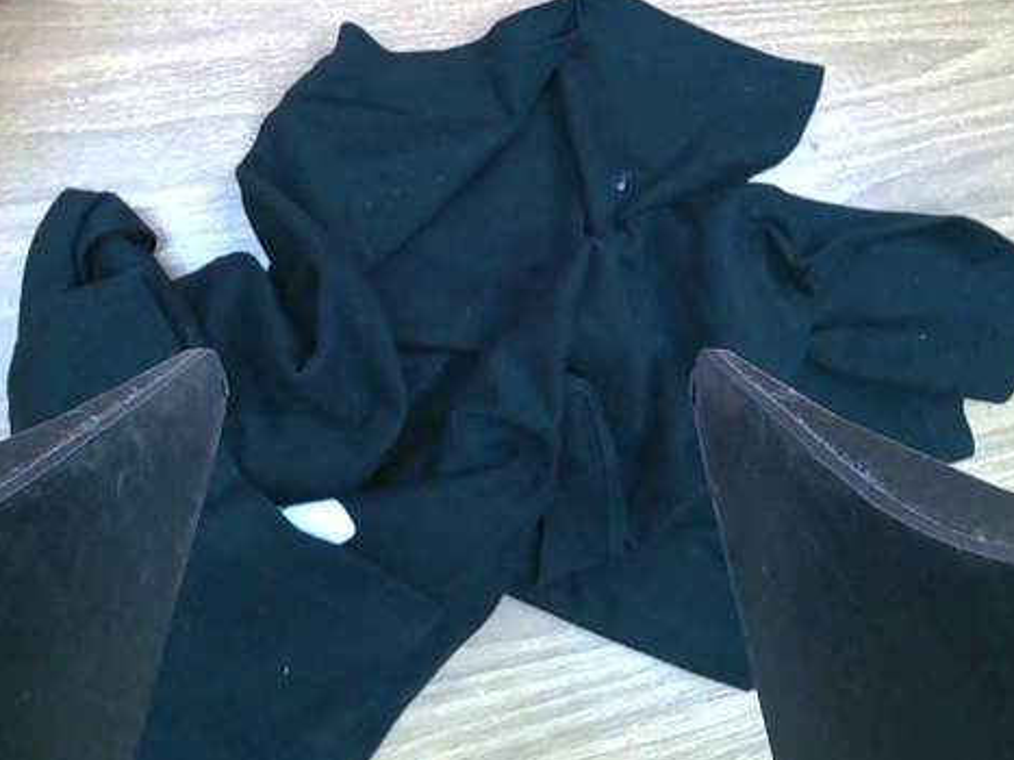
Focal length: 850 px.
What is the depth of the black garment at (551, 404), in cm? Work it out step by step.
Real size ≈ 24.2 cm
Edges: (473, 43), (601, 633)
Size in the image = sqrt((601 - 473)^2 + (633 - 43)^2) = 604 px
Distance = focal length * real size / size in the image = 850 * 24.2 / 604 = 34.1 cm
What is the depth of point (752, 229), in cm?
34.8
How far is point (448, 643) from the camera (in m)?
0.293
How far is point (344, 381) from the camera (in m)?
0.291
